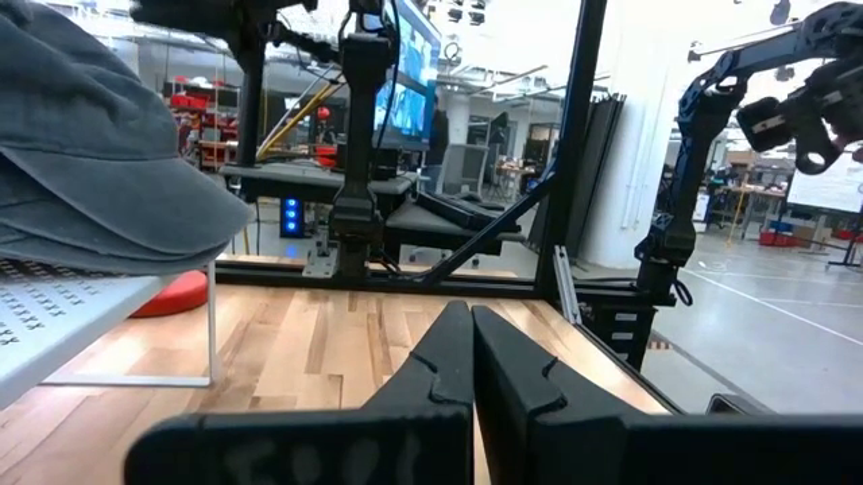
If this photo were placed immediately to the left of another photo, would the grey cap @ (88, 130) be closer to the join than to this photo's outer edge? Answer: No
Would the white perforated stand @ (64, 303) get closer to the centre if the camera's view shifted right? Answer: No
